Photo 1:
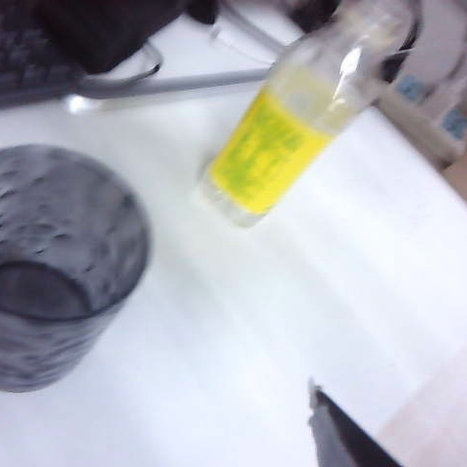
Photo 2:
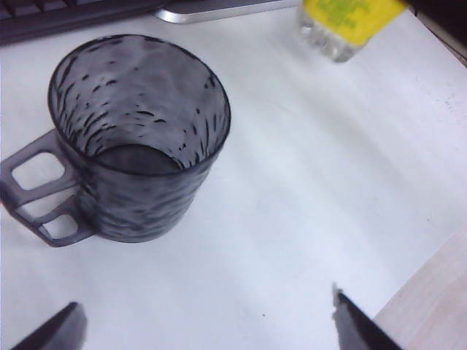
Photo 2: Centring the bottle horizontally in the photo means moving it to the left.
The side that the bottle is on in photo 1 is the right.
